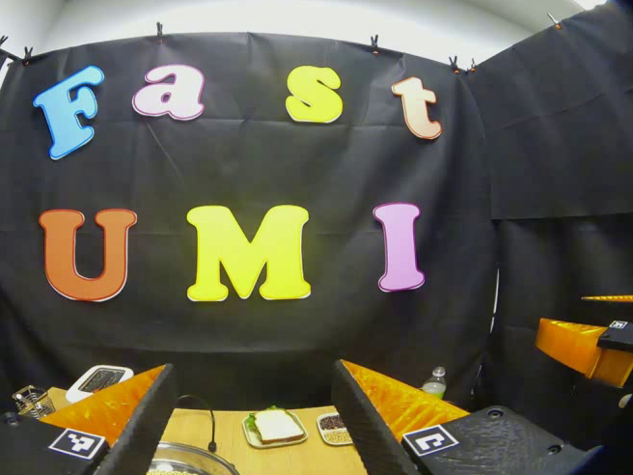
From the lens, point 313,208 is about 87.6 cm away.
Taking depth into account, point 11,115 and point 40,239 are 51.7 cm apart.
In this image, the depth of point 264,76 is roughly 85.9 cm.
The scene depth at point 346,127 is 92.0 cm.
In camera coordinates, point 11,115 has a depth of 53.8 cm.
